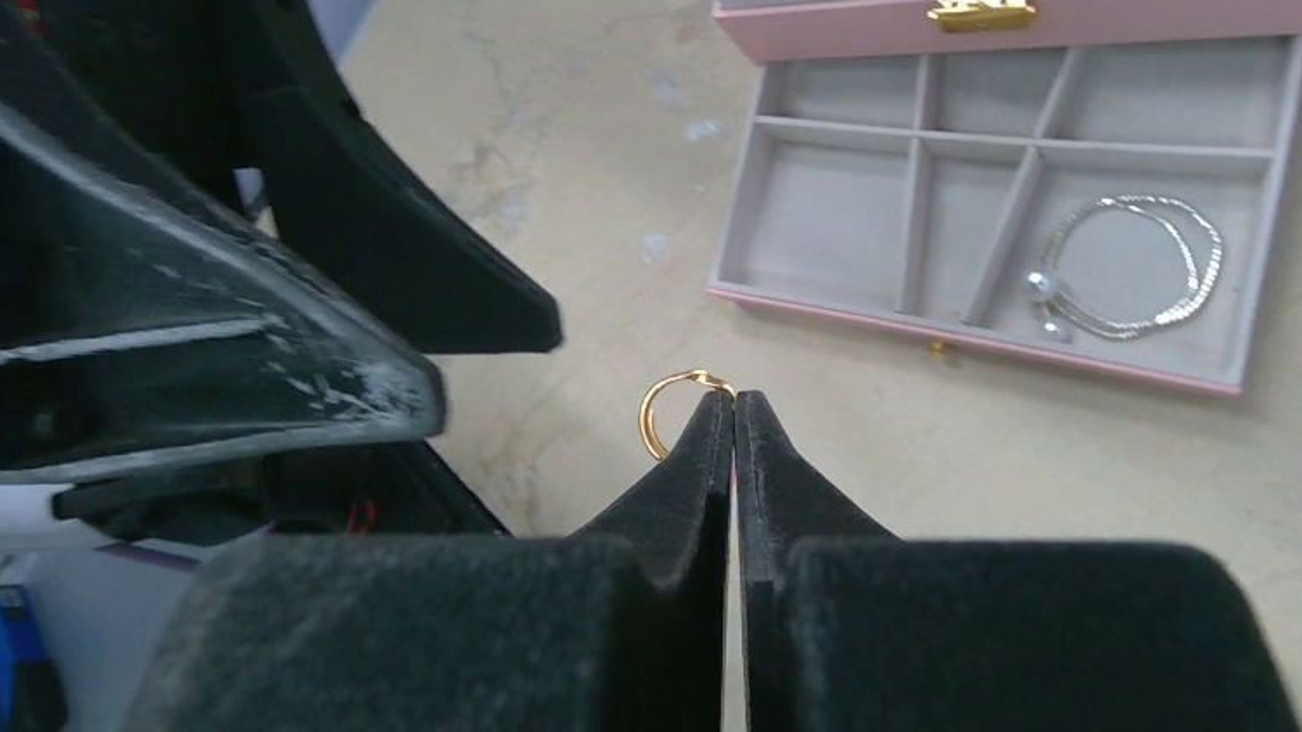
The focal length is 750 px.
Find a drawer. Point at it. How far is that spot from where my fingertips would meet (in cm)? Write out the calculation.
Where the fingertips would meet: at (733, 406), depth: about 15.0 cm
Drawer: at (924, 161), depth: about 33.1 cm
Ahead = object depth - fingertip depth = 33.1 - 15.0 = 18.1 cm
Right of the fingertips: about 8.2 cm
Down from the fingertips: about -8.9 cm
Distance = sqrt(ahead^2 + right^2 + down^2) = sqrt(18.1^2 + 8.2^2 + (-8.9)^2) = 21.8 cm
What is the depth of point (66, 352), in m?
0.137
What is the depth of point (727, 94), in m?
0.410
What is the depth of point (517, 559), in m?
0.033
